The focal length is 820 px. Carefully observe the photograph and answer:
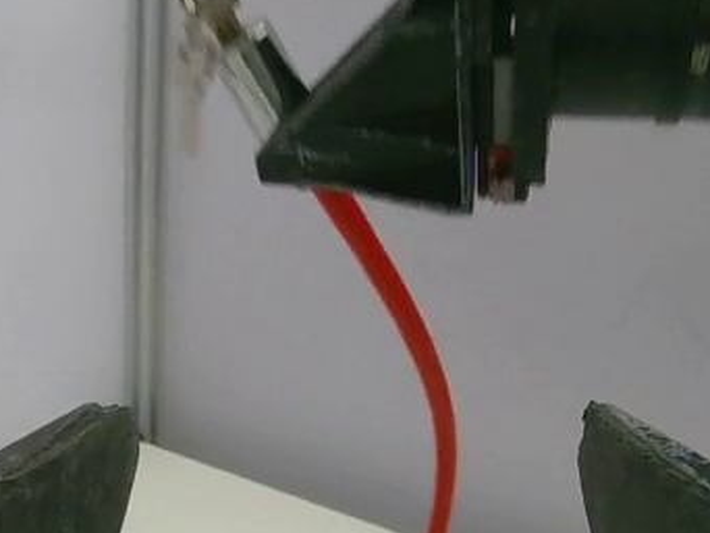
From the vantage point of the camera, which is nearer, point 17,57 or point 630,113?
point 630,113

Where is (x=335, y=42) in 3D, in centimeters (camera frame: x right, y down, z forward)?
(-1.7, -19.1, 71.3)

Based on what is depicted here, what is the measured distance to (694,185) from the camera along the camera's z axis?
0.617 m

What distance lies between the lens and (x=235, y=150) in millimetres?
779

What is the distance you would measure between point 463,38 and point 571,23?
30 millimetres

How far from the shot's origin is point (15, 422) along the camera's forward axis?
0.738 metres

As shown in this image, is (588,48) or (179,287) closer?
(588,48)

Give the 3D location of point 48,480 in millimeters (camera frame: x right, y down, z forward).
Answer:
(-42, 29, 110)

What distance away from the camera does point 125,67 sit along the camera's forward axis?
2.564 ft

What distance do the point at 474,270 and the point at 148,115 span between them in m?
0.349

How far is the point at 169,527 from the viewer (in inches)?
27.98

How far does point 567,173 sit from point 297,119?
421mm

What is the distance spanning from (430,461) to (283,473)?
6.60 inches

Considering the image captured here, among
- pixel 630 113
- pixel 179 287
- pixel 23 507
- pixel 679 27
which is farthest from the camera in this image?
pixel 179 287

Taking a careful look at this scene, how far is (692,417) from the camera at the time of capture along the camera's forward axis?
652 millimetres

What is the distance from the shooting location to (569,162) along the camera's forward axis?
65.3cm

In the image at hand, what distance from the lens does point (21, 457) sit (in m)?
0.110

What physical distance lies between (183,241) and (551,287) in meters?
0.370

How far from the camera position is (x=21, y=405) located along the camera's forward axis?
74.2 cm

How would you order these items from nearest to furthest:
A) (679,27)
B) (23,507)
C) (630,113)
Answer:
(23,507), (679,27), (630,113)

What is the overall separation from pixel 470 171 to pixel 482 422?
1.667 ft

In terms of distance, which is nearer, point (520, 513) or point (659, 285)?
point (659, 285)

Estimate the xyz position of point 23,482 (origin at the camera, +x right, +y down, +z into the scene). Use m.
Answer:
(-0.042, 0.028, 0.102)
